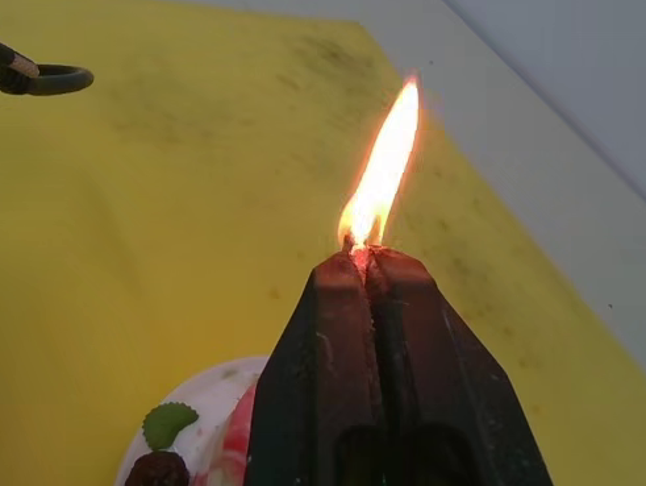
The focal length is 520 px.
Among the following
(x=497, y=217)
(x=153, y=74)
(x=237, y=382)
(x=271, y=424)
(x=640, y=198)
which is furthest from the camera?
(x=640, y=198)

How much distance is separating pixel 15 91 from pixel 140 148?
14.1cm

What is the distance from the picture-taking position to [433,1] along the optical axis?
26.88 inches

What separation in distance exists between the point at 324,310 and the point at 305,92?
34.6 cm

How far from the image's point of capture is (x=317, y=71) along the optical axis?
1.391 feet

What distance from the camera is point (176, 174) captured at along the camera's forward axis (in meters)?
0.282

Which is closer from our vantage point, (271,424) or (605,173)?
(271,424)

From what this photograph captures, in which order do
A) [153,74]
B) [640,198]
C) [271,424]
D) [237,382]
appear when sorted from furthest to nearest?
[640,198]
[153,74]
[237,382]
[271,424]

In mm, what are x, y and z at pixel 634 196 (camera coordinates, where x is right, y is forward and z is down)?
(330, 540, -49)

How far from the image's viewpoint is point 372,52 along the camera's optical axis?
0.494 metres

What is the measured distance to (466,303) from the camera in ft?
1.051

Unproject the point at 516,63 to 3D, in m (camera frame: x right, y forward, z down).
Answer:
(0.248, 0.647, -0.230)

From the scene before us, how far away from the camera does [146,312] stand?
22.3cm

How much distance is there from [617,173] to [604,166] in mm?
21

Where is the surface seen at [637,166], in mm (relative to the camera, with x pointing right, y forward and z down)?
(341, 552, -83)

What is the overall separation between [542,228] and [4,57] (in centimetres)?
39.2

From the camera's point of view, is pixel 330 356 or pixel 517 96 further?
pixel 517 96

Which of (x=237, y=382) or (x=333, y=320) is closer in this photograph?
(x=333, y=320)

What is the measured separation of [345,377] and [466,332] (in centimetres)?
1.9

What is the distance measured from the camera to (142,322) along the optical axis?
8.63 inches

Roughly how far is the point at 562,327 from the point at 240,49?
310mm

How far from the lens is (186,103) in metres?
0.324

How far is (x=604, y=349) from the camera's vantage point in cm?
35.1
